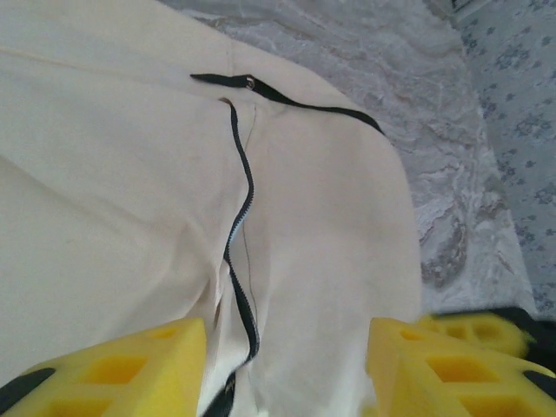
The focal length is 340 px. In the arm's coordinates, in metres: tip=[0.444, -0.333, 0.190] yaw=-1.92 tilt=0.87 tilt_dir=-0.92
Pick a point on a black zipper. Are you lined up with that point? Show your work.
Black zipper: at (248, 82)
Spot straight below the gripper: (155, 312)
Offset right in the image ≈ 0.049 m
Offset up in the image ≈ 0.180 m
Image right, in the arm's axes = (cos(yaw), sin(yaw)) = (cos(-1.92), sin(-1.92)) = (-0.342, -0.940)
Image up, in the arm's axes = (-sin(yaw), cos(yaw)) = (0.940, -0.342)
Move = offset right × image right + offset up × image up = 0.049 × (-0.342, -0.940) + 0.180 × (0.940, -0.342) = (0.152, -0.108) m
Goal = tip + move = (0.444, -0.333) + (0.152, -0.108) = (0.596, -0.441) m
Length of the move = √(0.152² + (-0.108)²) = 0.186 m
Lined up (within 0.02 m)? 0.186 ≥ 0.02, so no
